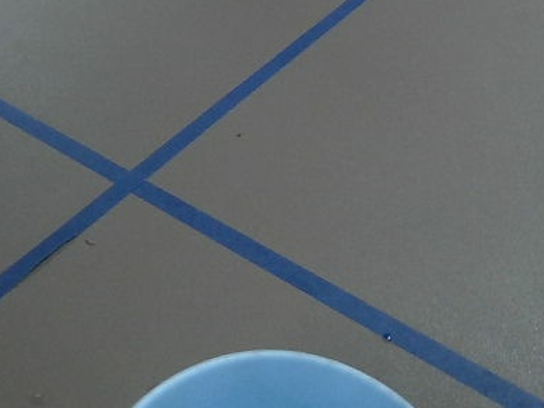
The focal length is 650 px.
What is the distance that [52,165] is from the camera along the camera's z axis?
30.3cm

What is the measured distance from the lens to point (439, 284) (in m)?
0.263

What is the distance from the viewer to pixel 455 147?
320 millimetres

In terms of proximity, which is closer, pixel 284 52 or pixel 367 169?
pixel 367 169

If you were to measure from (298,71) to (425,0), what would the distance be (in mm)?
113

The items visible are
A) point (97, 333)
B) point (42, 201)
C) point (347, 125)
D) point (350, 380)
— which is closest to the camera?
point (350, 380)

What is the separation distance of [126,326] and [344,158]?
0.436 ft

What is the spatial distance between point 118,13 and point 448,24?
0.201m

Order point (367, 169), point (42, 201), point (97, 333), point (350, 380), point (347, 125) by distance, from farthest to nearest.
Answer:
point (347, 125) → point (367, 169) → point (42, 201) → point (97, 333) → point (350, 380)

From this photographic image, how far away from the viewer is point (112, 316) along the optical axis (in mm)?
246

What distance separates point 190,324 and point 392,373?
76mm

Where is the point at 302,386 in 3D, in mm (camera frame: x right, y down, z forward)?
(7, 41, 145)

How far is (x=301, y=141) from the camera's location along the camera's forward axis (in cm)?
32.0

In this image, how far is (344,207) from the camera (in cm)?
29.1

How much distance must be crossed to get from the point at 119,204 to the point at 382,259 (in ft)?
0.385

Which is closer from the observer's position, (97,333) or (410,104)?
(97,333)

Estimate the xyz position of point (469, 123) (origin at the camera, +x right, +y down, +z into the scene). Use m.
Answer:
(0.098, -0.040, 0.333)

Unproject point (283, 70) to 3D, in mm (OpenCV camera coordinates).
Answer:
(6, -74, 361)

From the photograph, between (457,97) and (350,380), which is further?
(457,97)

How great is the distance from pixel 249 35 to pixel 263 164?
0.112 meters

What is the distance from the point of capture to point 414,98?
347mm

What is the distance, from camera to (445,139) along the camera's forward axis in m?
0.324

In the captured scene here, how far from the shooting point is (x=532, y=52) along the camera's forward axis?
379mm
